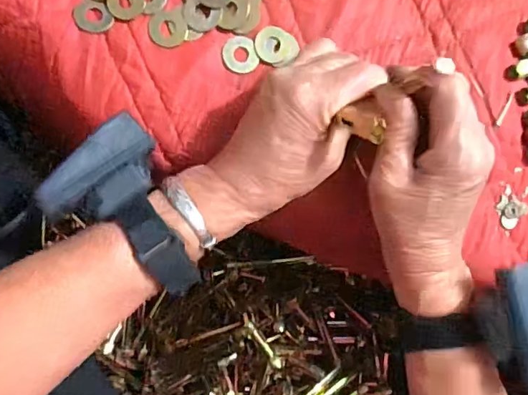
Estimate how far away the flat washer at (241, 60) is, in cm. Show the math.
Edges: (240, 36), (240, 74)
Real span ~ 2.6 cm
Apparent span = 74 - 36 = 38 px
Focal length ~ 480 px
Depth = focal length * real span / apparent span = 480 * 2.6 / 38 = 32.8 cm
